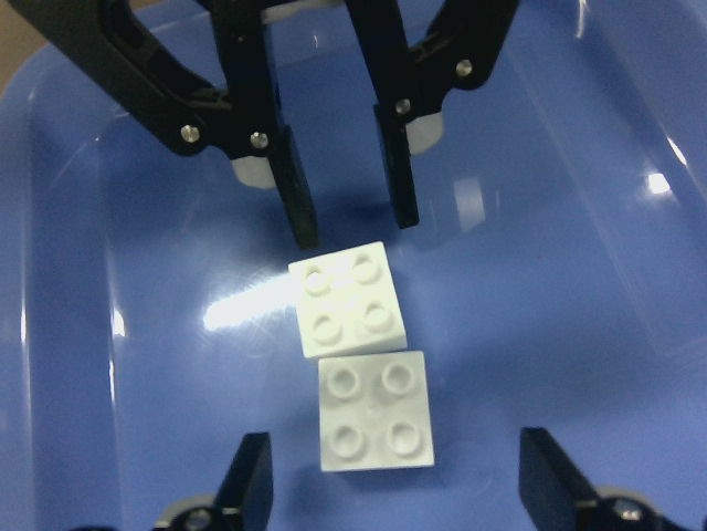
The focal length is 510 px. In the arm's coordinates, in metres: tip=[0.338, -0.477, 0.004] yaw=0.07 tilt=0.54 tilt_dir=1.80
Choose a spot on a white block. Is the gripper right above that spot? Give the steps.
White block: at (347, 301)
Going straight down, the gripper lands at: (393, 450)
Offset right in the image ≈ -0.011 m
Offset up in the image ≈ 0.042 m
Image right, in the arm's axes = (cos(yaw), sin(yaw)) = (cos(0.07), sin(0.07)) = (0.998, 0.070)
Image up, in the arm's axes = (-sin(yaw), cos(yaw)) = (-0.070, 0.998)
Move = offset right × image right + offset up × image up = -0.011 × (0.998, 0.070) + 0.042 × (-0.070, 0.998) = (-0.014, 0.041) m
Target = tip + move = (0.338, -0.477) + (-0.014, 0.041) = (0.324, -0.436) m
Distance to move = √((-0.014)² + 0.041²) = 0.043 m
Lined up (within 0.02 m)? 0.043 ≥ 0.02, so no
